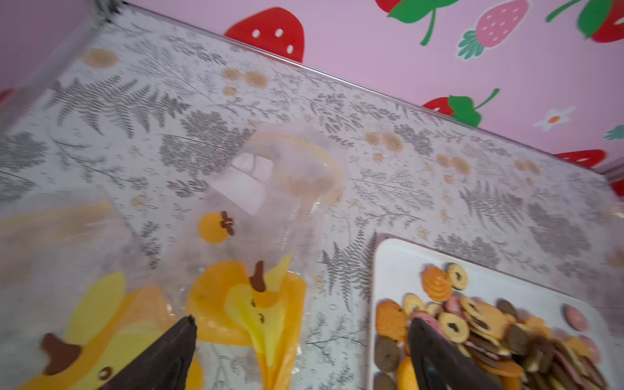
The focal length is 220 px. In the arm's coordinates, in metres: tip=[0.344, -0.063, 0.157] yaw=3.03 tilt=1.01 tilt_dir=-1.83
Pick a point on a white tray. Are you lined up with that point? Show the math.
White tray: pixel (401, 257)
Going straight down, the gripper lands at: (271, 331)
Gap right in the picture ≈ 0.162 m
Gap up in the picture ≈ 0.079 m
Picture right, in the arm's axes = (cos(yaw), sin(yaw)) = (cos(3.03), sin(3.03)) = (-0.994, 0.111)
Picture up, in the arm's axes = (-sin(yaw), cos(yaw)) = (-0.111, -0.994)
Move = gap right · picture right + gap up · picture up = 0.162 · (-0.994, 0.111) + 0.079 · (-0.111, -0.994) = (-0.170, -0.061) m
New position = tip + move = (0.344, -0.063) + (-0.170, -0.061) = (0.174, -0.124) m
Length of the move = √((-0.170)² + (-0.061)²) = 0.181 m
Lined up (within 0.02 m)? 0.181 ≥ 0.02, so no
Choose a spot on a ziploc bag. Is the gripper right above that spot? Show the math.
Ziploc bag: pixel (261, 255)
Going straight down, the gripper lands at: (271, 331)
Gap right in the picture ≈ -0.017 m
Gap up in the picture ≈ 0.071 m
Picture right, in the arm's axes = (cos(yaw), sin(yaw)) = (cos(3.03), sin(3.03)) = (-0.994, 0.111)
Picture up, in the arm's axes = (-sin(yaw), cos(yaw)) = (-0.111, -0.994)
Move = gap right · picture right + gap up · picture up = -0.017 · (-0.994, 0.111) + 0.071 · (-0.111, -0.994) = (0.009, -0.072) m
New position = tip + move = (0.344, -0.063) + (0.009, -0.072) = (0.353, -0.135) m
Length of the move = √(0.009² + (-0.072)²) = 0.073 m
Lined up (within 0.02 m)? 0.073 ≥ 0.02, so no
